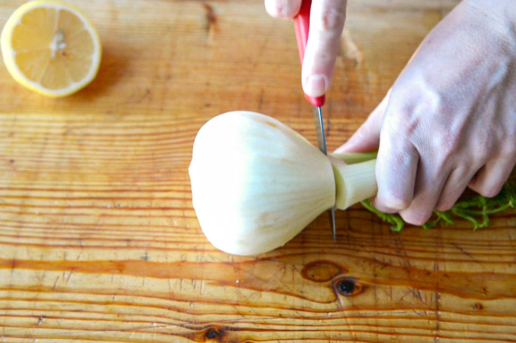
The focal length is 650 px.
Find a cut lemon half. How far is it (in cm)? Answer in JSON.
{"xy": [50, 47], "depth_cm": 43.8}
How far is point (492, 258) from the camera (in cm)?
39.1
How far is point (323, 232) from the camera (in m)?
0.396
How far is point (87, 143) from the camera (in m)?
0.424
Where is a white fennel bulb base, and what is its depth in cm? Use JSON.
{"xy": [256, 182], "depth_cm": 34.3}
